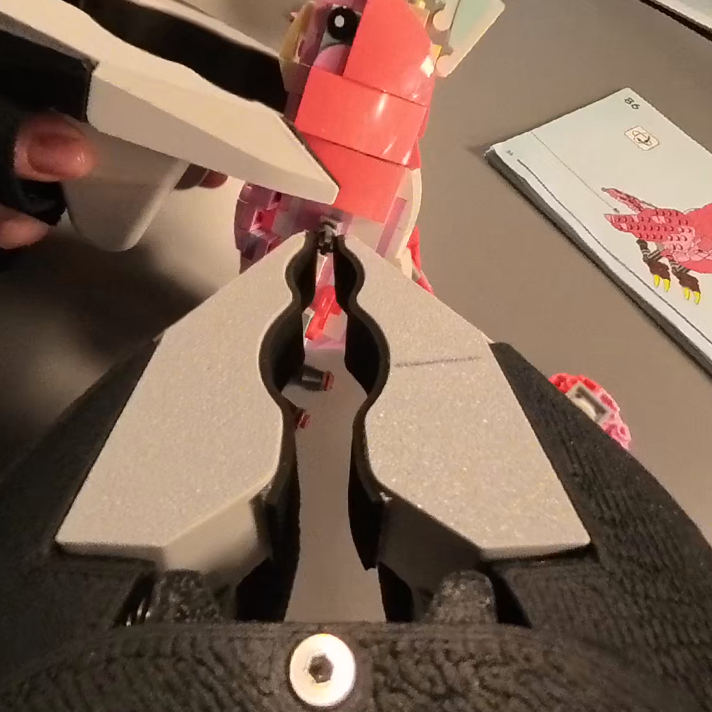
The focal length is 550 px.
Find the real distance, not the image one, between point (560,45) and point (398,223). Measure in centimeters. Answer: roughly 27.8 cm
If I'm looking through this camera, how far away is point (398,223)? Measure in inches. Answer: Point (398,223) sits about 6.1 in away.
